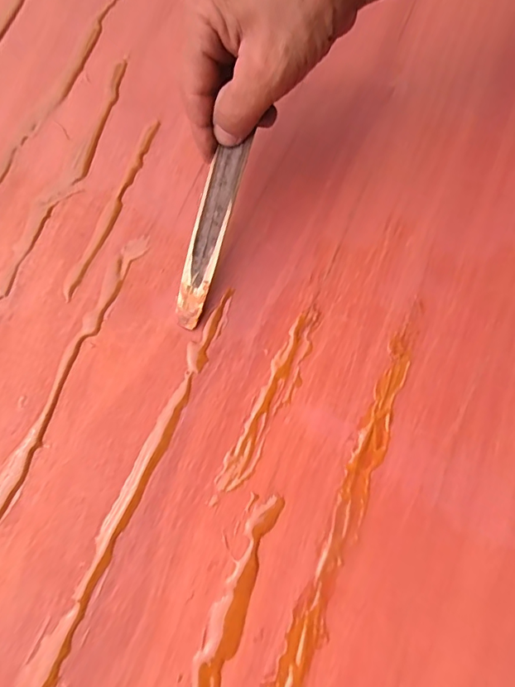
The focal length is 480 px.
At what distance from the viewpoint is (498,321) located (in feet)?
1.113

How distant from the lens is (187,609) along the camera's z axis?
300 millimetres

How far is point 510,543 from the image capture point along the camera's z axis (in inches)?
12.15

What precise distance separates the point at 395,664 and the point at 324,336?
21.2 cm

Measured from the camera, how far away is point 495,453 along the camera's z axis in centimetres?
32.2

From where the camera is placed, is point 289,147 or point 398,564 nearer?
point 398,564

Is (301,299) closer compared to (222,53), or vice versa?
(222,53)

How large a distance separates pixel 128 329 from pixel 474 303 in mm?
247

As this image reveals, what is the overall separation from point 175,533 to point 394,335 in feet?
0.657

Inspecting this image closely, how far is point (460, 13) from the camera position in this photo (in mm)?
384

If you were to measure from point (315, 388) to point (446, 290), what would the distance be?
0.119 meters

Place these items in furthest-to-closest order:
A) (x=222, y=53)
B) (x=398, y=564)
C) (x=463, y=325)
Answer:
(x=463, y=325), (x=398, y=564), (x=222, y=53)

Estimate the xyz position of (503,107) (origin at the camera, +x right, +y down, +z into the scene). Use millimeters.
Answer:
(195, -187, 378)

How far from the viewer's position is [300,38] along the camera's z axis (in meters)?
0.250

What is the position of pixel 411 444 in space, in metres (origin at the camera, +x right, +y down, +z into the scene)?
(0.104, 0.068, 0.322)

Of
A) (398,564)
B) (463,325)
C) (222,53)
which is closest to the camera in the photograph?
(222,53)

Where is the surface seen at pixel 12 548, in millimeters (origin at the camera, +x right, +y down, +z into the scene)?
(-156, 131, 305)

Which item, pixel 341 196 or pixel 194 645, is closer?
pixel 194 645

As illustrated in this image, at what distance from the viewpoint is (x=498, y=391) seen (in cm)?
32.9

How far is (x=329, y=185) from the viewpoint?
35.9cm

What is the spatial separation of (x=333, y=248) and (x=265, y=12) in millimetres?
155

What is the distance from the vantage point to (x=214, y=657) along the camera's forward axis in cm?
29.4

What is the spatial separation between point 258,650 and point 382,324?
225 mm
